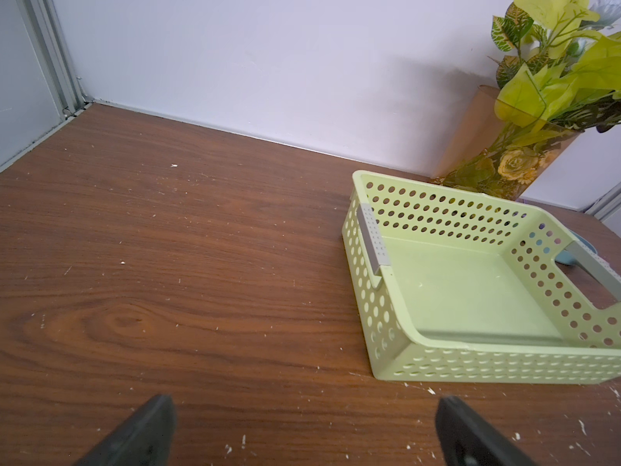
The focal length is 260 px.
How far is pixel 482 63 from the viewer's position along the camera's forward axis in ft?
1.60

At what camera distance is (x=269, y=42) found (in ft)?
1.49

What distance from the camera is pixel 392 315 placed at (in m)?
0.20

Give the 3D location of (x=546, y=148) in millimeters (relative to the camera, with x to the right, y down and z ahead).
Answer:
(358, -120, 411)

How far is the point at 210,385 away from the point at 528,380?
0.29 meters

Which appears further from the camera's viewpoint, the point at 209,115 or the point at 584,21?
the point at 209,115

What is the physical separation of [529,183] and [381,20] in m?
0.36

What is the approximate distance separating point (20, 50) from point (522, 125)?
722 millimetres

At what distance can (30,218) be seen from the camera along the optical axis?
265mm

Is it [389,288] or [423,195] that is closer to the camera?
[389,288]

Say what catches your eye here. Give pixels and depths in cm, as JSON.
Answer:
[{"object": "light green storage box", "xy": [499, 369], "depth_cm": 21.9}]

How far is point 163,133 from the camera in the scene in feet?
1.47

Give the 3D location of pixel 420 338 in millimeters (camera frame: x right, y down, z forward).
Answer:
(73, 66, 172)

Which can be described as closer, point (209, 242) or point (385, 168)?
point (209, 242)

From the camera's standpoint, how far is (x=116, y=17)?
422 mm

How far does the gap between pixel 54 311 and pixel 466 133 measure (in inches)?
23.65

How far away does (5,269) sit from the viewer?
221 mm

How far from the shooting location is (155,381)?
0.19 m
